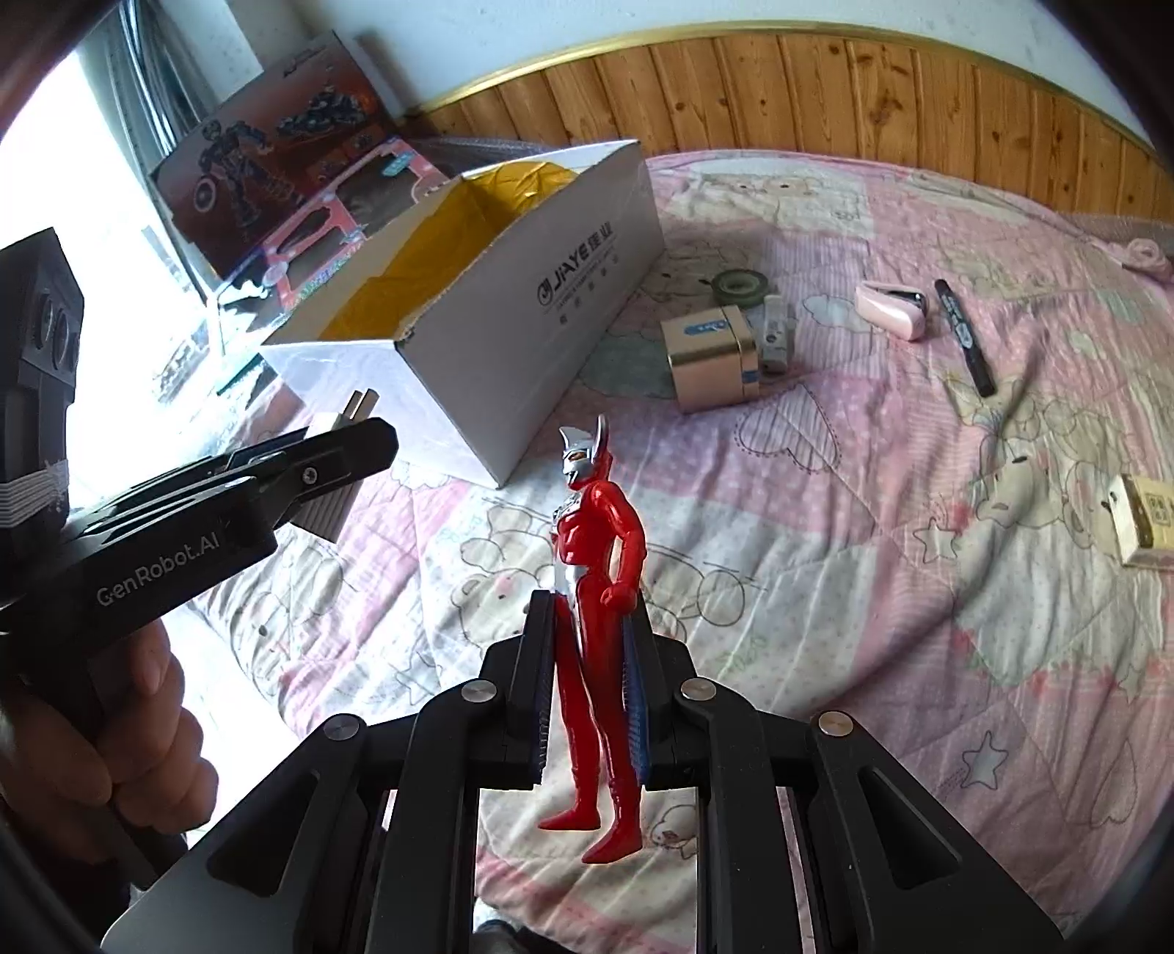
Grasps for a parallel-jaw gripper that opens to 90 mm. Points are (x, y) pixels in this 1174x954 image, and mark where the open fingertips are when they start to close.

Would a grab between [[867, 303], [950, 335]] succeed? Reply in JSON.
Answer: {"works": false, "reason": "finger_hits_object"}

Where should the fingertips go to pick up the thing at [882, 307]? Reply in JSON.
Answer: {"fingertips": [[849, 317], [936, 307]]}

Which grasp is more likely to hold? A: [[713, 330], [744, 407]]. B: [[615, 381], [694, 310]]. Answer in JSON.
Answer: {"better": "A", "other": "misses"}

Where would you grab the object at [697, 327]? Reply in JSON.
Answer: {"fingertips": [[655, 381], [764, 359]]}

